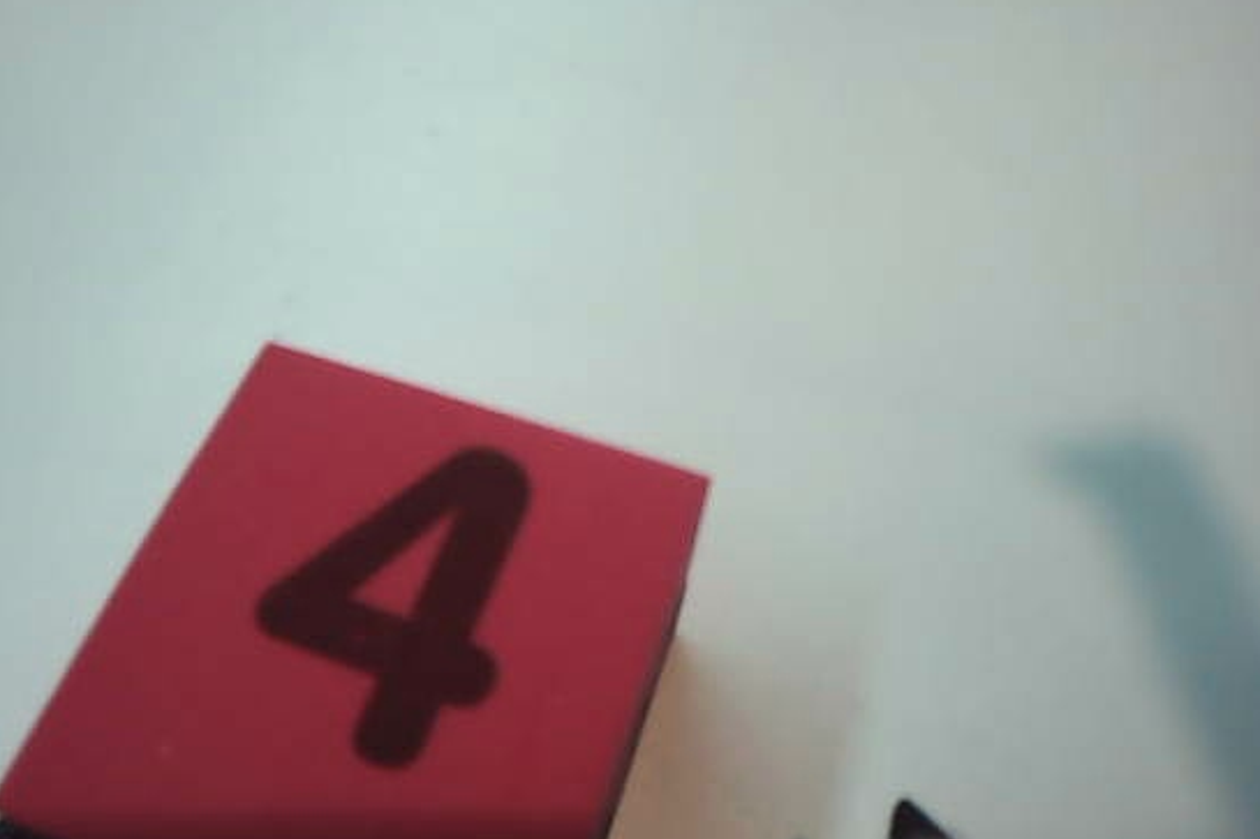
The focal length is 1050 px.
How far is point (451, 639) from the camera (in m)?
0.087
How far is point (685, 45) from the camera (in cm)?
20.3
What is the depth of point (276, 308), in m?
0.174
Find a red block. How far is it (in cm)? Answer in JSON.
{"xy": [352, 696], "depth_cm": 8.5}
